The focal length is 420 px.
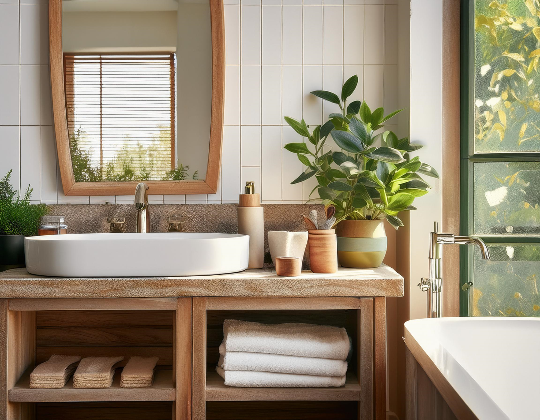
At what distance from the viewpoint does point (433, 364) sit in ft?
3.04

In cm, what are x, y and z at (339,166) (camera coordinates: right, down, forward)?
(22, -14, 133)

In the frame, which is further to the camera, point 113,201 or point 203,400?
point 113,201

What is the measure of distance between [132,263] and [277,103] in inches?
31.9

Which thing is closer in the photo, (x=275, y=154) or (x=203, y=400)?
(x=203, y=400)

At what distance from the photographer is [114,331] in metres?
1.50

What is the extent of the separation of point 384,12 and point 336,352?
124cm

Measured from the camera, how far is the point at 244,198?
1351 millimetres

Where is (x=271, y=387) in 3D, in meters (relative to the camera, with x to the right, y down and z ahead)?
(0.00, 0.49, 1.15)

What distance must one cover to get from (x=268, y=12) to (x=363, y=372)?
1286 mm

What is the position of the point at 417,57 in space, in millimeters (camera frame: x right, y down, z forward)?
(519, -535, 1460)

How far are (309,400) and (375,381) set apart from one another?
0.96ft

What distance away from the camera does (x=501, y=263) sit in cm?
144

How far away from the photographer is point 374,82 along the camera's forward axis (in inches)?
61.8

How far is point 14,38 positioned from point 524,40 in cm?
182

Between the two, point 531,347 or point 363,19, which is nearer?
point 531,347

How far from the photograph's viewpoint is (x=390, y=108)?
1574 millimetres

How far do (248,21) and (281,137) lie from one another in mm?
452

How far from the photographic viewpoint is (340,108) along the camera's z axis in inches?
60.5

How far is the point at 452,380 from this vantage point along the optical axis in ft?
2.76

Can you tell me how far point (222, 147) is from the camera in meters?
1.57
